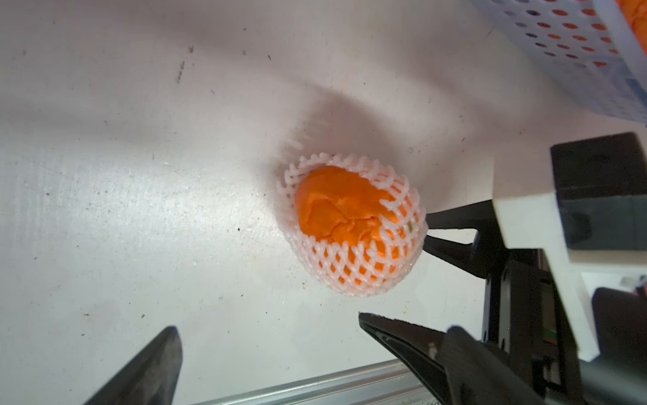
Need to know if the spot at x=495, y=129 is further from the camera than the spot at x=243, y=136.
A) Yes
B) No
A)
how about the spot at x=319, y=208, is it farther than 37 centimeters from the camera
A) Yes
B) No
B)
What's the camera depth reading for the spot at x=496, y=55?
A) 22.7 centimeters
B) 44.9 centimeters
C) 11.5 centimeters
A)
